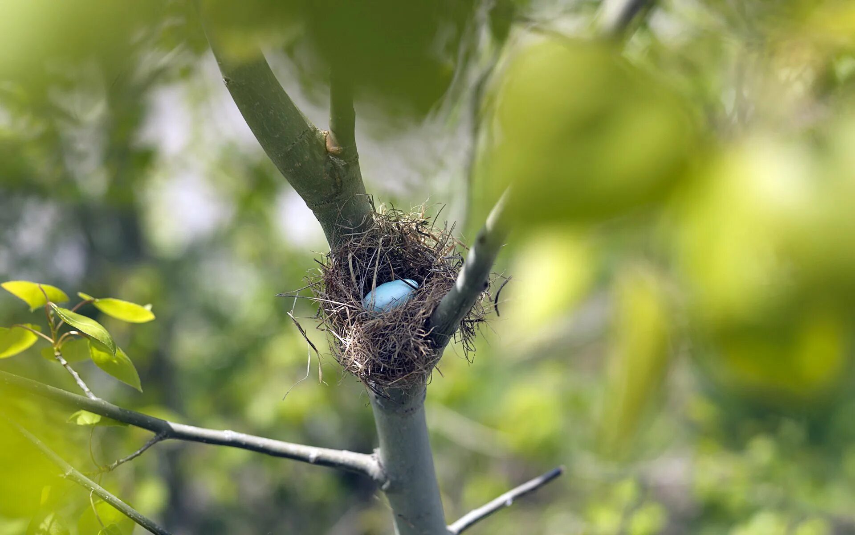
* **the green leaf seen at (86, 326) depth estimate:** 0.324 metres
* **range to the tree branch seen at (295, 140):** 0.326 metres
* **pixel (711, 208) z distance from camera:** 0.130 metres
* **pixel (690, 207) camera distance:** 0.132 metres
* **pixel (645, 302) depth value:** 0.146 metres
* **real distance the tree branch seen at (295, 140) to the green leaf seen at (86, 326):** 0.119 metres
